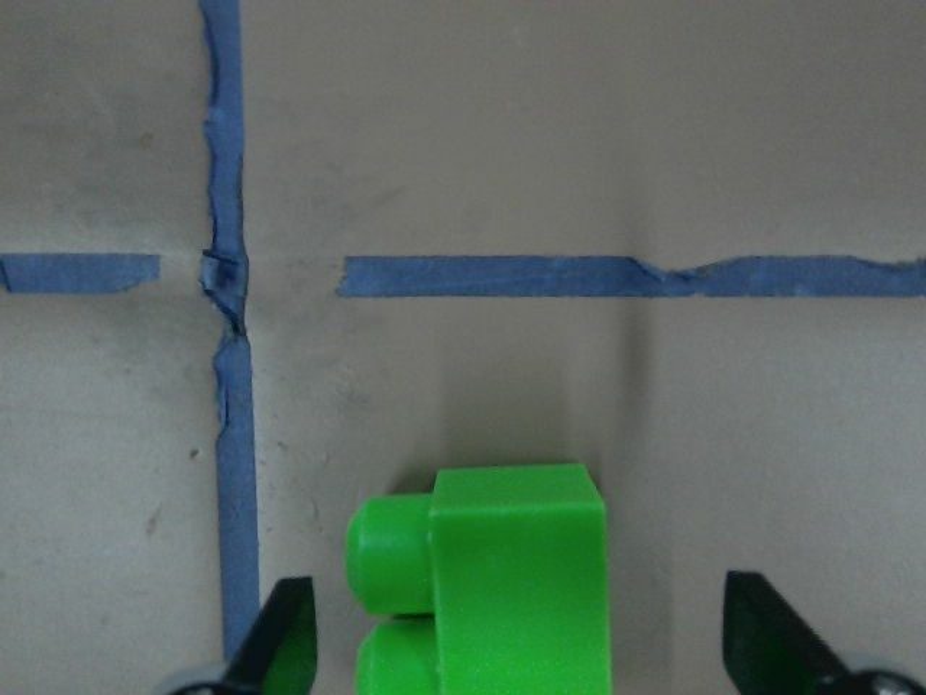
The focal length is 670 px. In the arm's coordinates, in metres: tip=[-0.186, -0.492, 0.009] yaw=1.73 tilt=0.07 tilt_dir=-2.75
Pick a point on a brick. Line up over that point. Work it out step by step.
Brick: pixel (499, 581)
Spot straight below the gripper: (515, 589)
Offset right in the image: about -0.004 m
Offset up in the image: about 0.009 m
Image right, in the arm's axes = (cos(yaw), sin(yaw)) = (cos(1.73), sin(1.73)) = (-0.159, 0.987)
Image up, in the arm's axes = (-sin(yaw), cos(yaw)) = (-0.987, -0.159)
Move = offset right * image right + offset up * image up = -0.004 * (-0.159, 0.987) + 0.009 * (-0.987, -0.159) = (-0.008, -0.005) m
Goal = tip + move = (-0.186, -0.492) + (-0.008, -0.005) = (-0.194, -0.497) m
Distance to move = sqrt((-0.008)^2 + (-0.005)^2) = 0.009 m
Already lined up (within 0.02 m)? 0.009 < 0.02, so yes
